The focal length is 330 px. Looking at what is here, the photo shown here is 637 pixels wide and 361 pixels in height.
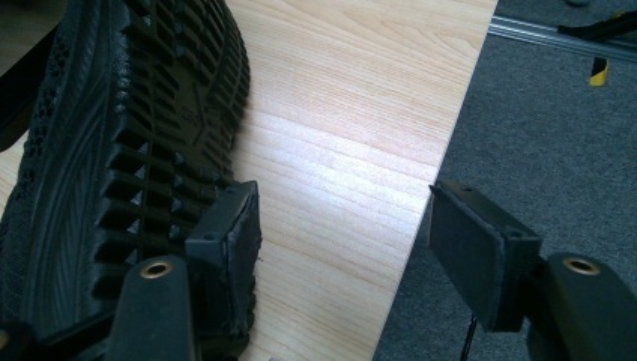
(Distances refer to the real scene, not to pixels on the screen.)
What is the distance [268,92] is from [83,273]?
15.8 centimetres

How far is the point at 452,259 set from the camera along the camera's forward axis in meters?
0.088

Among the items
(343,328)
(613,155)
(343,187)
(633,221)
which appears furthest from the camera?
(613,155)

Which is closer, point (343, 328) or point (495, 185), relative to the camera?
point (343, 328)

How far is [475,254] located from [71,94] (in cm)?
14.4

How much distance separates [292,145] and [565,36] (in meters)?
1.209

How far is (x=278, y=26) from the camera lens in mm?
245

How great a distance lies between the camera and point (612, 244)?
744 mm

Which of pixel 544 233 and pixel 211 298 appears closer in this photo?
pixel 211 298

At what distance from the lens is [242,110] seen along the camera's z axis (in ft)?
0.654

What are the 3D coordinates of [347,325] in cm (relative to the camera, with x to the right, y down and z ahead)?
(1.4, 6.8, 15.3)

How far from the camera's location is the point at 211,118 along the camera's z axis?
0.166m

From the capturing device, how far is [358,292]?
0.522ft

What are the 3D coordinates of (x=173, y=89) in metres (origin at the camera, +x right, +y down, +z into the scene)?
(-0.062, -0.039, 0.140)

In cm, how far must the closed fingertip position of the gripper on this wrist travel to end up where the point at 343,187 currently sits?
7.1

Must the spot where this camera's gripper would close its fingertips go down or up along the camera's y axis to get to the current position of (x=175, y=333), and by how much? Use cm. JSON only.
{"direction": "down", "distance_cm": 1.7}

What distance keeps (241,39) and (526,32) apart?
45.15 inches

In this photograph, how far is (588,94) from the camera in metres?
0.925

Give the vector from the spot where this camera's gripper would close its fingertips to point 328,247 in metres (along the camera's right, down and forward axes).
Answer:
(-0.003, 0.028, 0.057)

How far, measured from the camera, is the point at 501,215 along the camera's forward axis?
0.076 m

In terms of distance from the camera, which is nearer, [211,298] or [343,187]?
[211,298]

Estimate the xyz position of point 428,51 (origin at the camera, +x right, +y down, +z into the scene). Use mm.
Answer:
(75, -87, 221)

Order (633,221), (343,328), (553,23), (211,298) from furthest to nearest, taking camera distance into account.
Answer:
1. (553,23)
2. (633,221)
3. (343,328)
4. (211,298)

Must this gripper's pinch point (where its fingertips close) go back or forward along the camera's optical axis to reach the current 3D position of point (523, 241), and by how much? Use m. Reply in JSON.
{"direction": "back", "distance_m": 0.046}

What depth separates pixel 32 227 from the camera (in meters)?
0.101

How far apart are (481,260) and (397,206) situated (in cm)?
10.2

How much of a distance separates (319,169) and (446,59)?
0.116 m
